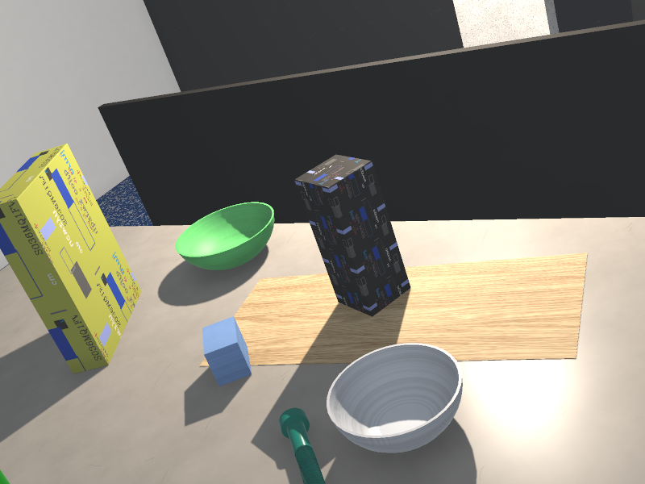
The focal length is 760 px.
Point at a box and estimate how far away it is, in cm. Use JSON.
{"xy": [354, 233], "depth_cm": 92.6}
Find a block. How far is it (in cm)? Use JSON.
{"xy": [226, 351], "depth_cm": 92.6}
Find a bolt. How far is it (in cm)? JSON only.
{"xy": [301, 444], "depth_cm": 76.9}
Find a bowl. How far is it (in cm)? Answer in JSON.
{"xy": [227, 235], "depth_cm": 129.9}
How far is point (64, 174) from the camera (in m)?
1.095
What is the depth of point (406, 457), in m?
0.743
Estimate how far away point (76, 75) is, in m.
3.761
